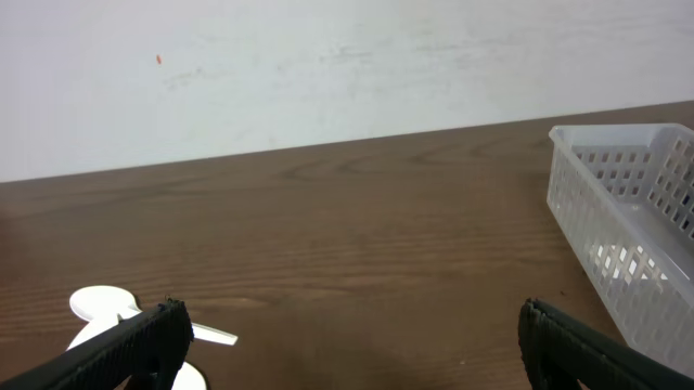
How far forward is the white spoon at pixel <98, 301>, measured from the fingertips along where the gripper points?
6.8 in
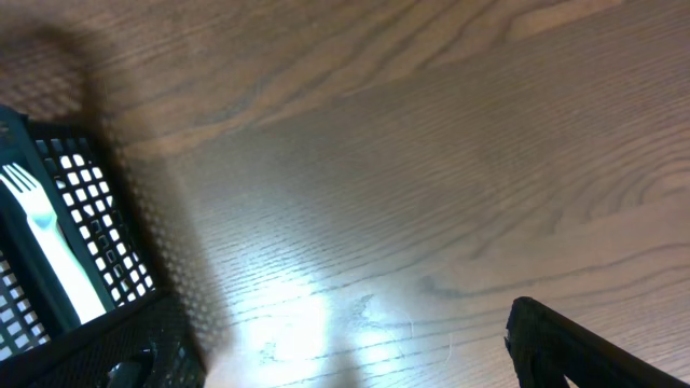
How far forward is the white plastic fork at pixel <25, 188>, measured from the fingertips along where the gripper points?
7.1 in
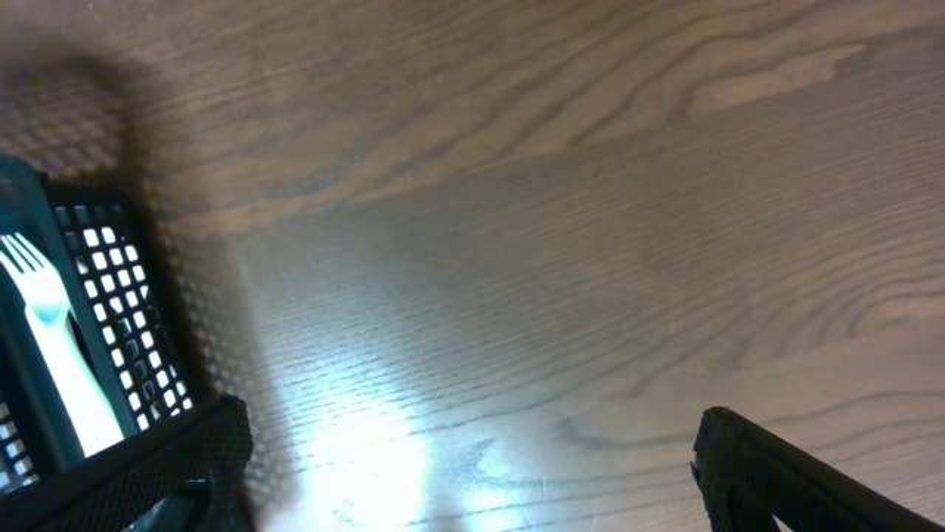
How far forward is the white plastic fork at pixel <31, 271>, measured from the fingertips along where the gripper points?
7.0 in
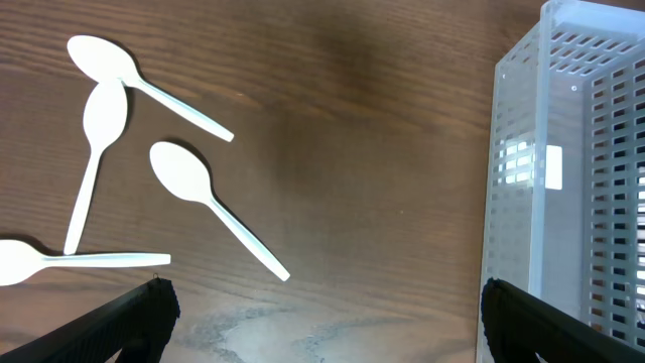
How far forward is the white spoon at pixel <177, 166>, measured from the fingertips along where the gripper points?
8.0 in
